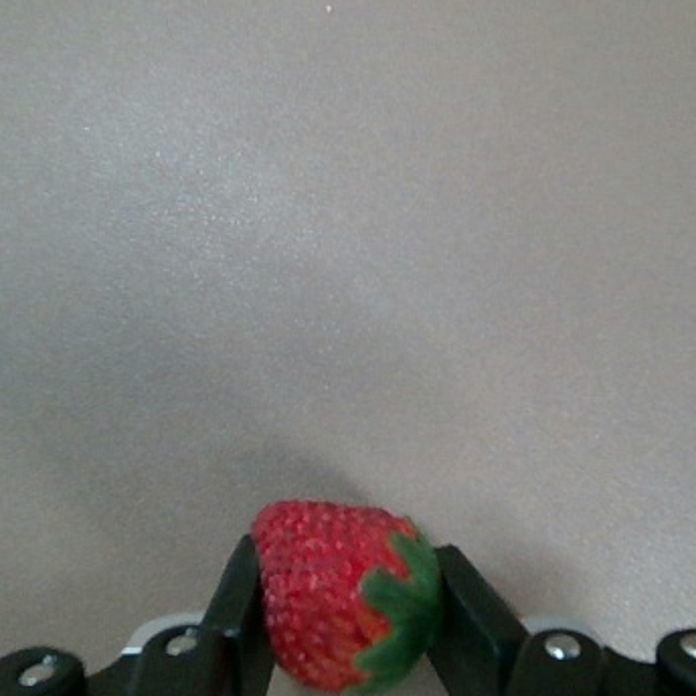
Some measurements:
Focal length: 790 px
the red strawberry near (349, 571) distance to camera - 0.129 metres
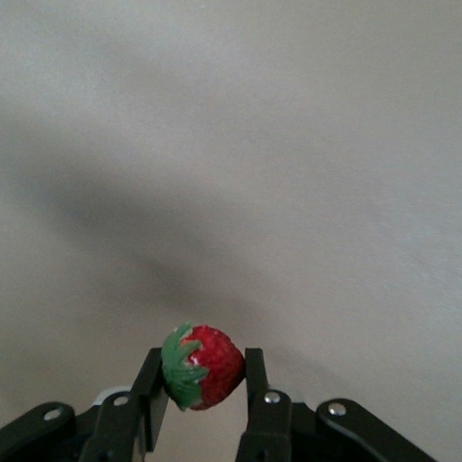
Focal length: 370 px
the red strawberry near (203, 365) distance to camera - 0.137 metres
